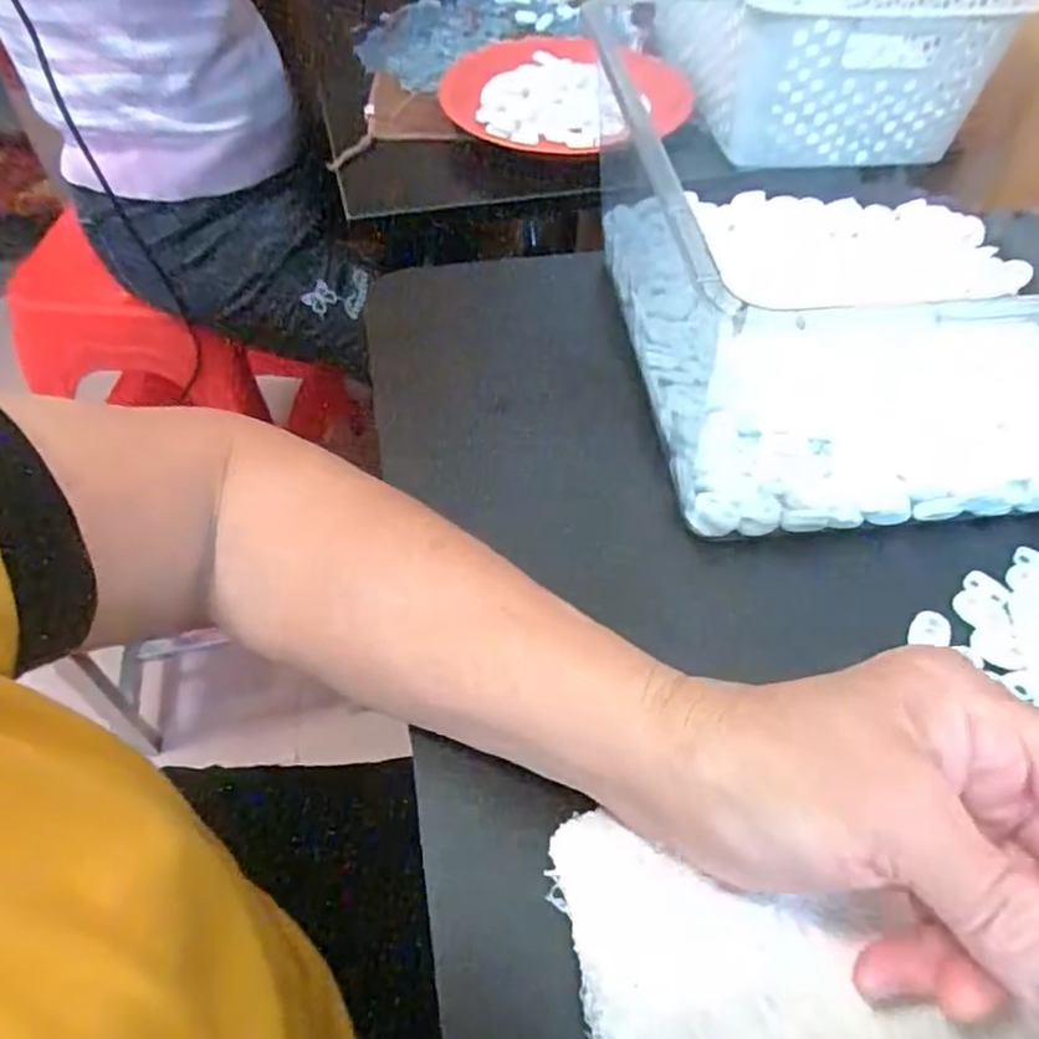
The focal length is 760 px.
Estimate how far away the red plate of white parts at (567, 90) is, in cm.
59.9
